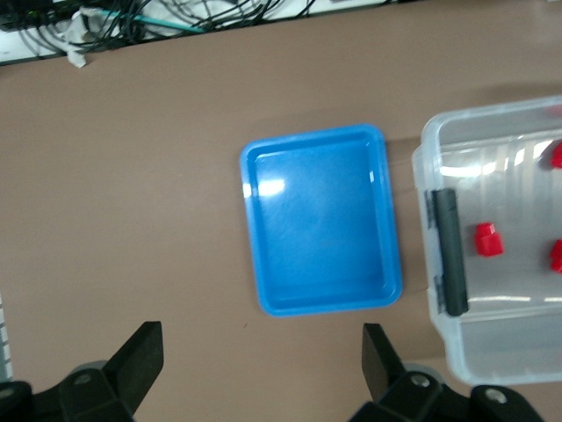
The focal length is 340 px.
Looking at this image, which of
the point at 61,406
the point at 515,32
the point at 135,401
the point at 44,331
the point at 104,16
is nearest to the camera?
the point at 61,406

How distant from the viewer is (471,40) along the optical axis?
2.009 feet

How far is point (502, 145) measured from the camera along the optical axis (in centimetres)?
61.4

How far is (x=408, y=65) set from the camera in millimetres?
625

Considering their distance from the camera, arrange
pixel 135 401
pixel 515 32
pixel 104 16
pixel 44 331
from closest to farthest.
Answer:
pixel 135 401
pixel 515 32
pixel 104 16
pixel 44 331

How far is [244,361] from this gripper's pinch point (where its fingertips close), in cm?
56.8

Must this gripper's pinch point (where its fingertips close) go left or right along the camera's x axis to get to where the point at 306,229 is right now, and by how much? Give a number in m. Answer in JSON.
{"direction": "right", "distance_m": 0.053}

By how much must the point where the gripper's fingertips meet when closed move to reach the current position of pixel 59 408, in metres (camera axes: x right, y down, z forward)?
(-0.054, -0.007, -0.067)

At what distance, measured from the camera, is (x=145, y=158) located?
67.9 cm

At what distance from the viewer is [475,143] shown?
2.027 ft

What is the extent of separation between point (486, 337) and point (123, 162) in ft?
2.514

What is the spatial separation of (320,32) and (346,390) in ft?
2.258

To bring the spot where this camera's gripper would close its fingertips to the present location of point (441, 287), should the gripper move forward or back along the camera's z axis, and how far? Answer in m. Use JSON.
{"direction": "forward", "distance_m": 0.312}

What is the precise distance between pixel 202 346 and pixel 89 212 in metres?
0.360

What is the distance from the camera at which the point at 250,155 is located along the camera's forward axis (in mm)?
637

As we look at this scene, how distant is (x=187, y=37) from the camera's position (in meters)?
0.662

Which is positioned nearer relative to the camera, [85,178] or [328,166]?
[328,166]

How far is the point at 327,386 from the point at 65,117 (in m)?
0.757

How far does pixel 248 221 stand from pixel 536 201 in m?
0.526

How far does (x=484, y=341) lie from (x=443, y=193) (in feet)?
1.029

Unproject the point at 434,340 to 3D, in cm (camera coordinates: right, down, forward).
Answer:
(28.5, 23.9, 64.1)

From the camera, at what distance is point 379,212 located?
2.063 feet

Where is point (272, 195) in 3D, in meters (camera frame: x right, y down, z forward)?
(-0.021, -0.037, 0.657)

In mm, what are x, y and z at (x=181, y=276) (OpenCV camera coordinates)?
(-206, 124, 683)

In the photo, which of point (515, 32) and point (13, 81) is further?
point (13, 81)

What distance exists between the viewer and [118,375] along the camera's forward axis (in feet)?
0.372

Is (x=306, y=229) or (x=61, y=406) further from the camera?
(x=306, y=229)
